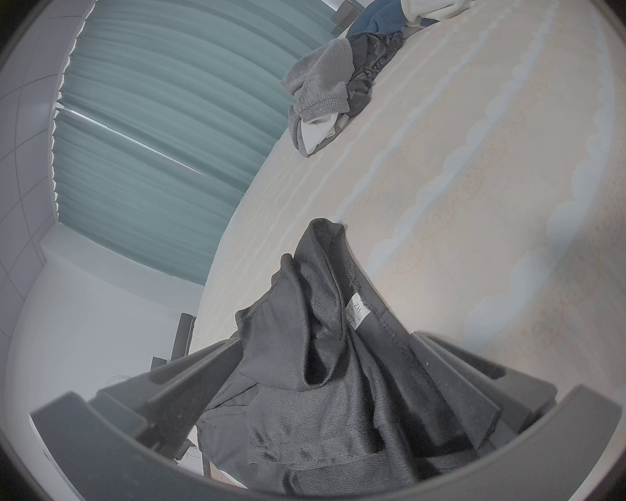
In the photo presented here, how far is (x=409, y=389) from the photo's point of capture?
6.8 cm

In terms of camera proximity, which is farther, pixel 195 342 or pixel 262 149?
pixel 262 149

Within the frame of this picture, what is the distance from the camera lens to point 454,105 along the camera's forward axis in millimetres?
102

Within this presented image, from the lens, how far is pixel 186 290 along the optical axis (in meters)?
2.228

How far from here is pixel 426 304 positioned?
0.086 metres

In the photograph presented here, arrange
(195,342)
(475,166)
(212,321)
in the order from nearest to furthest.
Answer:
(475,166) → (212,321) → (195,342)

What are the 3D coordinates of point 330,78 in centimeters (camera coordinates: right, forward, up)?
(2.5, 22.7, 27.7)

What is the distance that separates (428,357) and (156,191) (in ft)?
7.143

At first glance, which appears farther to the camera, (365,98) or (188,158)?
(188,158)

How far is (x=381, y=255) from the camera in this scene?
0.124 metres

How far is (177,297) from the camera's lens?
82.44 inches

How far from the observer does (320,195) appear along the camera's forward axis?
0.769 ft

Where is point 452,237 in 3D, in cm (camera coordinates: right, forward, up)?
(7.7, 8.6, 0.7)

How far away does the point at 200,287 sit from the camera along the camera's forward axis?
2393 mm

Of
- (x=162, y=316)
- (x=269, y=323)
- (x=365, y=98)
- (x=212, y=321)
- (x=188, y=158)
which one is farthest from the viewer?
(x=162, y=316)

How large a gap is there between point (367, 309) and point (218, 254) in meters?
1.259

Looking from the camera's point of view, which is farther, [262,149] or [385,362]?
[262,149]

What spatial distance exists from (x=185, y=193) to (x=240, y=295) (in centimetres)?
170.9

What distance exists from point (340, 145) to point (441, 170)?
0.182 meters

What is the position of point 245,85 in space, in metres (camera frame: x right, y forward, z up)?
(-0.513, 1.026, 1.213)

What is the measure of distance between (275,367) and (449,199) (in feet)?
0.572

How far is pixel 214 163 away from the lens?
1.401 metres

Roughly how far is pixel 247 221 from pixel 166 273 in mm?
2374
